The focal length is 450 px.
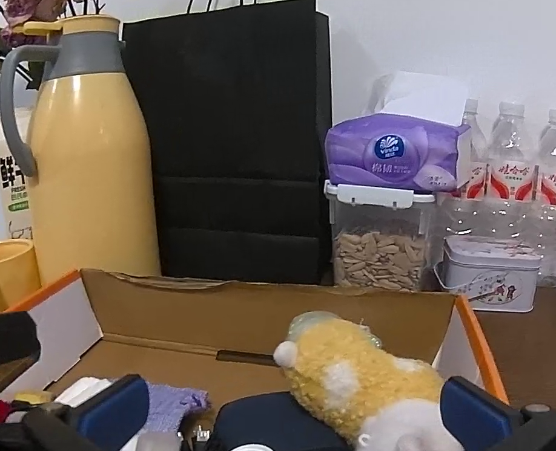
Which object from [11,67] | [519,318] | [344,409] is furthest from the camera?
[519,318]

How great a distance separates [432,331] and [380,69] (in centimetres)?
35.2

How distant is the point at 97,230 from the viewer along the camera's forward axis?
0.411 meters

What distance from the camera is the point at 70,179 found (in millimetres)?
392

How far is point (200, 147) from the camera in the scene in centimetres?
51.1

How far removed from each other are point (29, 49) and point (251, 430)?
1.225 feet

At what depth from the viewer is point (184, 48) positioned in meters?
0.492

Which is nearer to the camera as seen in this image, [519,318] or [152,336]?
[152,336]

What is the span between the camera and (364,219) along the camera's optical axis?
0.455 metres

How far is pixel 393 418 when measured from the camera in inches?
7.59

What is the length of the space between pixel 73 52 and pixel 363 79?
1.127 ft

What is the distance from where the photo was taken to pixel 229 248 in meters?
0.520

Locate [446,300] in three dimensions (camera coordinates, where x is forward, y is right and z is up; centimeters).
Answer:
(31.1, 12.4, -5.4)

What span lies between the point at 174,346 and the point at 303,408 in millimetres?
159

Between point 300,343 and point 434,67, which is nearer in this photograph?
point 300,343

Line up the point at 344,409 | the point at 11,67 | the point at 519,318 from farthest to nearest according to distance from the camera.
the point at 519,318 > the point at 11,67 > the point at 344,409

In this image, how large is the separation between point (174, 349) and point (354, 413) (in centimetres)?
20.1

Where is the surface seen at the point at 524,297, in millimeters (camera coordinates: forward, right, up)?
(428, 264, -72)

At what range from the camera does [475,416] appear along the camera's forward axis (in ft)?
0.325

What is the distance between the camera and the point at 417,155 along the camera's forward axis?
0.411m

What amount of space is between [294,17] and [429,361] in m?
0.356

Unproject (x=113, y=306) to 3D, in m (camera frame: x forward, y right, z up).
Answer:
(0.377, -0.147, -0.069)

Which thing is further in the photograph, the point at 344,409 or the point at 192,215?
the point at 192,215
